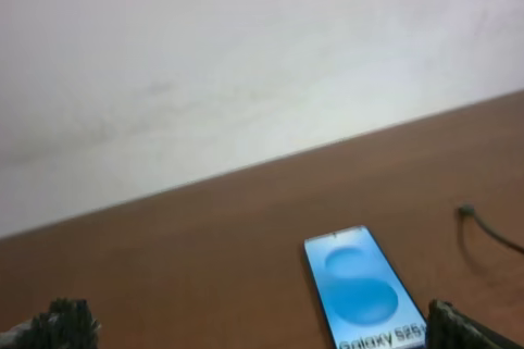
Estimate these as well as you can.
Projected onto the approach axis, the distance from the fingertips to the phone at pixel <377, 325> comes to 13.9 cm.
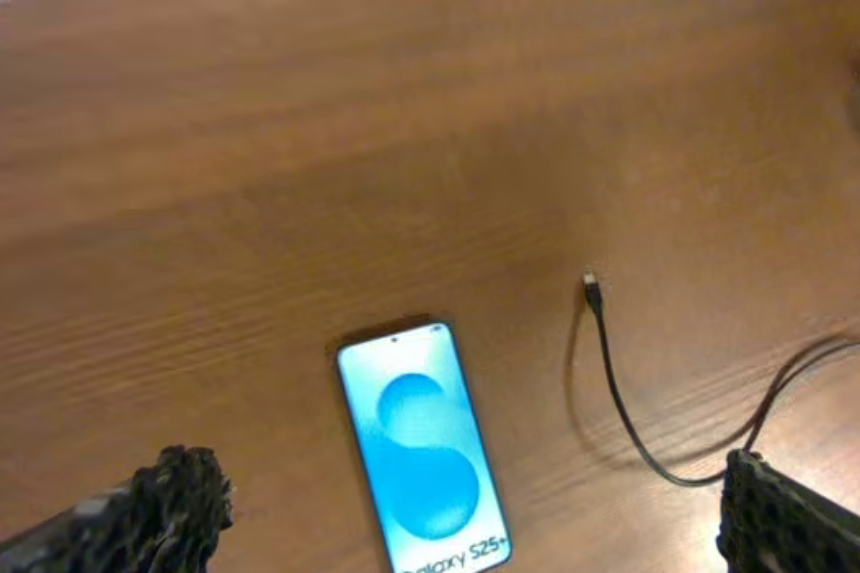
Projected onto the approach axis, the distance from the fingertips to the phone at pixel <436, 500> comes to 16.7 cm.
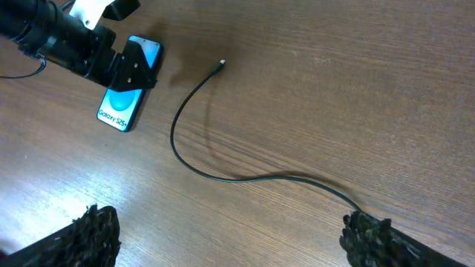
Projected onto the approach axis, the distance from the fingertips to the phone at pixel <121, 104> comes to 30.9 cm.
